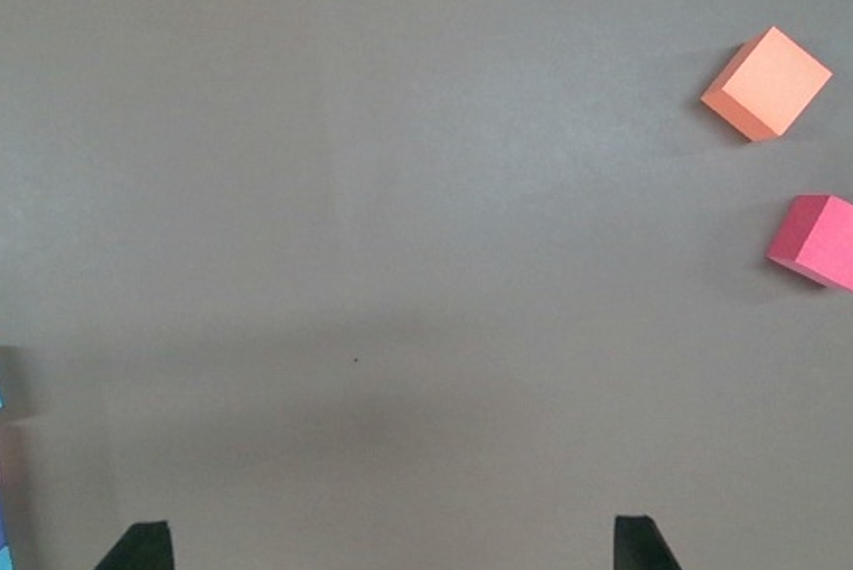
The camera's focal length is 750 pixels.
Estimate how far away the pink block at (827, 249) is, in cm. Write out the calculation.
Actual span ≈ 6.7 cm
Opposite edges: (813, 279), (851, 202)
Apparent span = √((851 − 813)² + (279 − 202)²) = 86 px
Distance = focal length × actual span ÷ apparent span = 750 × 6.7 ÷ 86 = 58.4 cm
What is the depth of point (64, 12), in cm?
65.4
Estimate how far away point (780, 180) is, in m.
0.645
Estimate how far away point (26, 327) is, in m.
0.675
